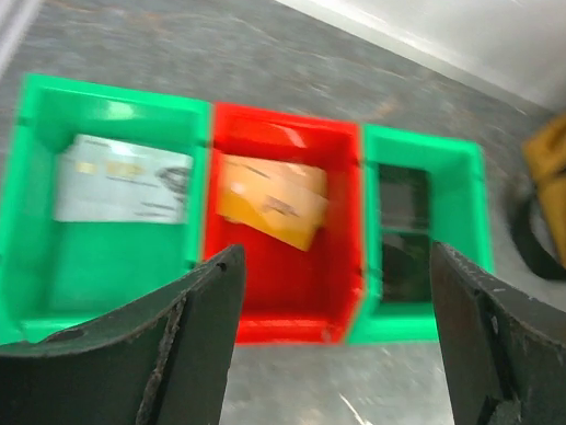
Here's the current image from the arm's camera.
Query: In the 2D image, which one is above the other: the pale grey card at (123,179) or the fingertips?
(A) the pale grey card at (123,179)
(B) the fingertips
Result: A
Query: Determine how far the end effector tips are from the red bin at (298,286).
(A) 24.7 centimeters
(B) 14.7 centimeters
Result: A
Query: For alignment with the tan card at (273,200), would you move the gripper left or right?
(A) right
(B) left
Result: B
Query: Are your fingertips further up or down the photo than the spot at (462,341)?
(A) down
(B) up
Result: B
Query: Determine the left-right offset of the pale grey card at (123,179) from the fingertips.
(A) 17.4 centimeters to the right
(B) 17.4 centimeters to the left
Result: B
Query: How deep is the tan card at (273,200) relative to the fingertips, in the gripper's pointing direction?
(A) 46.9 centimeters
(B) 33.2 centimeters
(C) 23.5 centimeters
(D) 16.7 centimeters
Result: D
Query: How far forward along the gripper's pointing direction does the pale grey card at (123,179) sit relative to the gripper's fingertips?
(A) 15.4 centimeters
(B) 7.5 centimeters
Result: A
